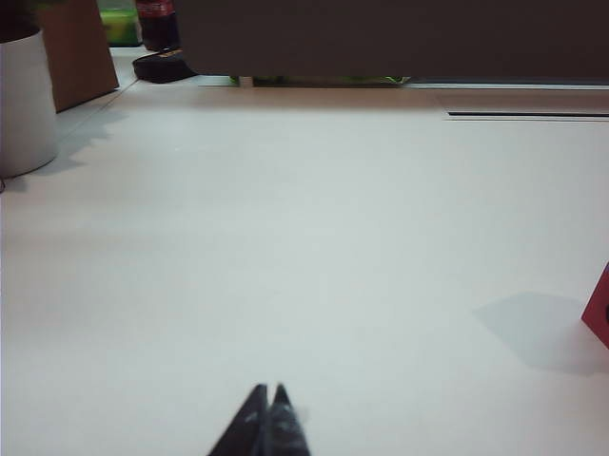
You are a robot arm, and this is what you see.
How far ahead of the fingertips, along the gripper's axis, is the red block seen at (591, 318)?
16.6 centimetres
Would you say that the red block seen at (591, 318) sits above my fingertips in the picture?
yes
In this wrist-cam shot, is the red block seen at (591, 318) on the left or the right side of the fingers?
right
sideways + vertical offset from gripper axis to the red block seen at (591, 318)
right 19.7 centimetres, then down 11.7 centimetres
